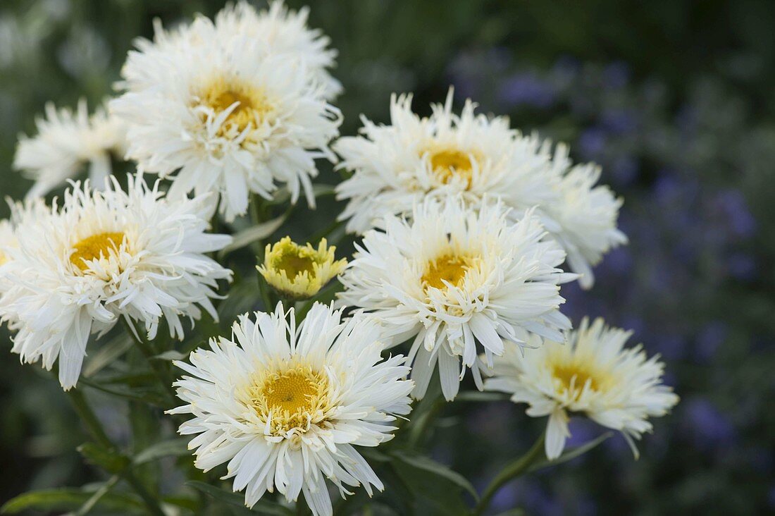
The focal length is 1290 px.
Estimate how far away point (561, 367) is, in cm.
55.0
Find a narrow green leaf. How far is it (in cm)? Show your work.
Location: (436, 470)
Opposite edges: (394, 452), (478, 494)
Size in the image = √((478 − 394)² + (494 − 452)²) = 94 px
Actual size ≈ 3.8 cm
Depth = focal length × actual size ÷ size in the image = 1290 × 3.8 ÷ 94 = 52.1 cm
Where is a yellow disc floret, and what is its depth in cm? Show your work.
Location: (289, 398)
Opposite edges: (245, 397), (330, 398)
Size in the image = √((330 − 245)² + (398 − 397)²) = 85 px
Actual size ≈ 3.0 cm
Depth = focal length × actual size ÷ size in the image = 1290 × 3.0 ÷ 85 = 45.5 cm
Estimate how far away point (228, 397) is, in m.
0.451
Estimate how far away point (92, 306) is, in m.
0.475
